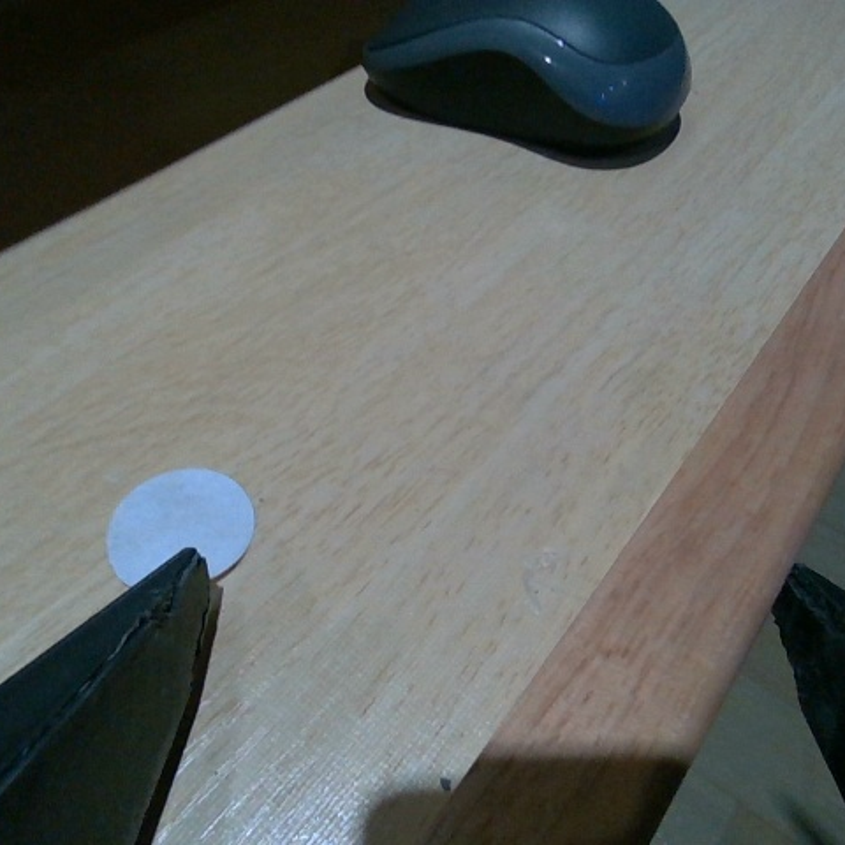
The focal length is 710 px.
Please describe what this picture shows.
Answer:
The picture shows a computer mouse and a flat, round, pale disc on a light wooden surface, with dark gripper fingers visible at the lower left and right edges.
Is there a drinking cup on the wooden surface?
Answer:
No, there is no drinking cup visible on the wooden surface.
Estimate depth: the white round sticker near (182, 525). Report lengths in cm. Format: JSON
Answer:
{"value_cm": 11.7}
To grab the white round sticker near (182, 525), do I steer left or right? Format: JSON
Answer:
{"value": "left"}
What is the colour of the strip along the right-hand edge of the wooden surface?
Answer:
Reddish brown
